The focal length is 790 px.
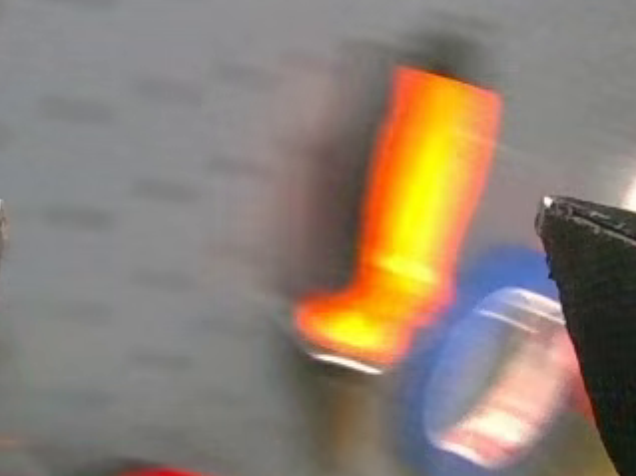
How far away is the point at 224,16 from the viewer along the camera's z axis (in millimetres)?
218

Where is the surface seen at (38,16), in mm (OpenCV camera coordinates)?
(-66, -52, 176)

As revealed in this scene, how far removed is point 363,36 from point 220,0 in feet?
0.209

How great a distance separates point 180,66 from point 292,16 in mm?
43

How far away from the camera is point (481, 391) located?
413 millimetres

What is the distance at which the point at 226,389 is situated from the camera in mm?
277

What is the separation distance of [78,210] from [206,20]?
2.50 inches

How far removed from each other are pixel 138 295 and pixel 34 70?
81 millimetres

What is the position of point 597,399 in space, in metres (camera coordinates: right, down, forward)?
(0.032, 0.018, 0.098)

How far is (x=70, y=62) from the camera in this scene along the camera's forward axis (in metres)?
0.188

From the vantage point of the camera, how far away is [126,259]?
0.228m

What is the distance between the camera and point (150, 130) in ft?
0.706

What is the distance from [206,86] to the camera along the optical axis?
22.3cm

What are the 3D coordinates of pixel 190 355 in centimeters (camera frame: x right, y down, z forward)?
(-4.2, 3.9, 26.0)

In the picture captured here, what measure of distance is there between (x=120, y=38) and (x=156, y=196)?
0.050 m

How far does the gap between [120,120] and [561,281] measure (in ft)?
0.444

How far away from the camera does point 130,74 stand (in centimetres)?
20.3

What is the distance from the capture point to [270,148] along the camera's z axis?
0.249m
